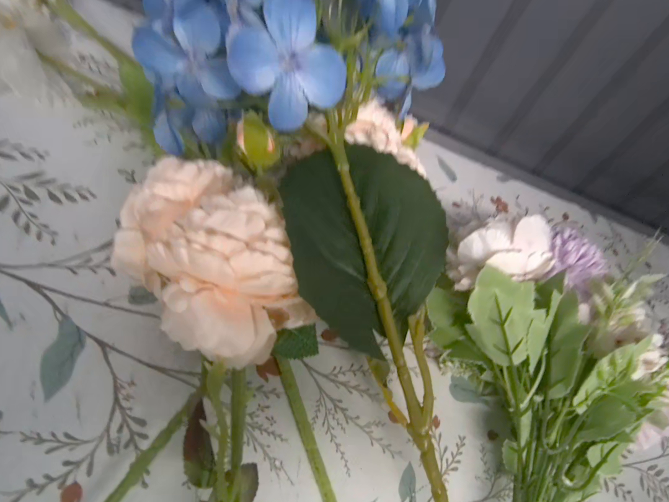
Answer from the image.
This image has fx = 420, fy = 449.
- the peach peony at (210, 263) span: 9.7 centimeters
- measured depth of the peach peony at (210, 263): 15.7 centimeters
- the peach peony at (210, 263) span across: 6.0 centimeters
